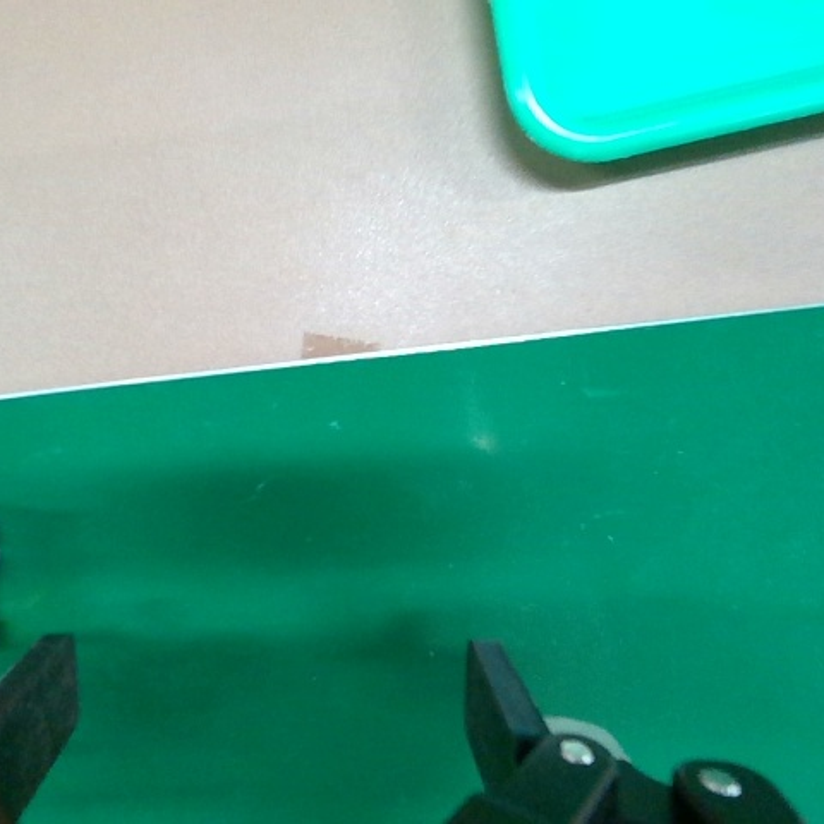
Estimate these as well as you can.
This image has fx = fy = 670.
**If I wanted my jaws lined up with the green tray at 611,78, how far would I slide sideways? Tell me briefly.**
I'd say 11.8 cm right.

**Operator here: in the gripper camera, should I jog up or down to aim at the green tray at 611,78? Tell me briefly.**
Camera frame says up.

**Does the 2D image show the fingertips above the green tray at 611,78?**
No.

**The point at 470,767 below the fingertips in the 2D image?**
Yes.

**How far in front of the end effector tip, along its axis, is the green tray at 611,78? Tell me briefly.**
Approximately 9.5 cm.

